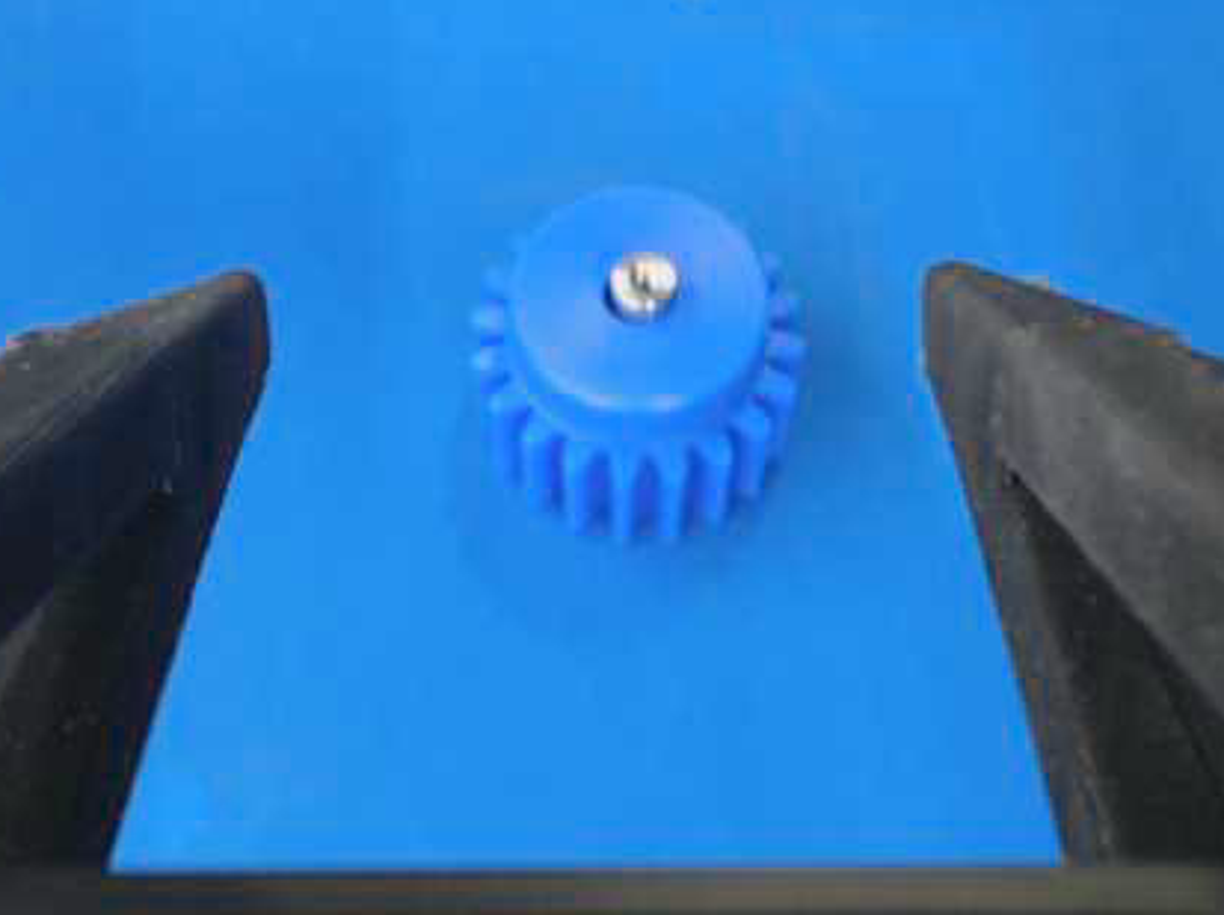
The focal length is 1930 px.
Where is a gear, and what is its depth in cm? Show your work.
Position in the image: (638, 353)
Edge pixels: (627, 537), (646, 189)
Size in pixels = √((646 − 627)² + (537 − 189)²) = 349 px
Physical size ≈ 6.5 cm
Distance = focal length × physical size / size in pixels = 1930 × 6.5 / 349 = 35.9 cm
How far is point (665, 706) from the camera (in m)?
0.35
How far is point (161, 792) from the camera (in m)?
0.34
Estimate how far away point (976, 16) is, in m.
0.42
